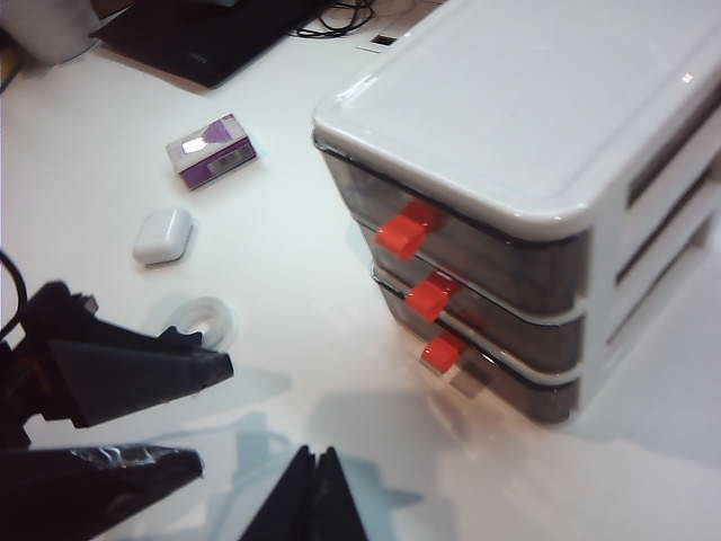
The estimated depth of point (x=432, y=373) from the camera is 30.9 cm.
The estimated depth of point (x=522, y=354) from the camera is 23.3 cm.
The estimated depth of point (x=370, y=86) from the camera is 23.0 cm.
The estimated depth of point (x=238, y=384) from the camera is 34.2 cm.
